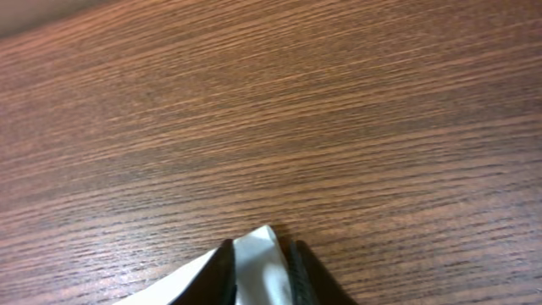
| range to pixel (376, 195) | 10.3cm |
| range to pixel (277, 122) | 11.6cm |
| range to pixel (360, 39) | 12.0cm |
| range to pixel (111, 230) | 11.6cm |
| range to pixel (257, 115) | 11.9cm |
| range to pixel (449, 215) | 9.7cm |
